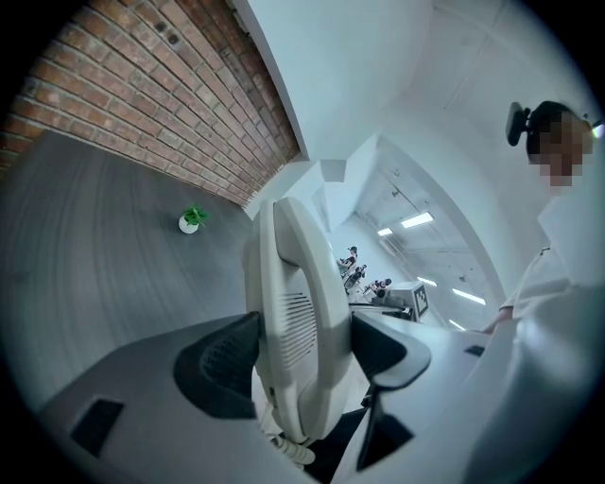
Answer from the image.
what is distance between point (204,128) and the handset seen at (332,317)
The handset seen at (332,317) lies at a distance from point (204,128) of about 83.7 cm.
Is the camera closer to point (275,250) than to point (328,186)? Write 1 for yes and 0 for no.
1
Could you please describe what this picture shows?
A fisheye view from a gripper shows its dark jaws around a pale corded telephone, with a small potted plant on a grey surface, a brick wall, a person whose face is blurred at the right, and other people in a bright room in the background.
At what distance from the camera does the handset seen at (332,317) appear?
The handset seen at (332,317) sits 7.3 cm from the camera.
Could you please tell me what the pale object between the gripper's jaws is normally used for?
It is a telephone, normally used for talking with people who are somewhere else.
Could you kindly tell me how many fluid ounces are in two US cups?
There are 16 US fluid ounces in two US cups.
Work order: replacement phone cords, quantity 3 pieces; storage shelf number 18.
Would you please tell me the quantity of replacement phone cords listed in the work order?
The work order lists 3 pieces.
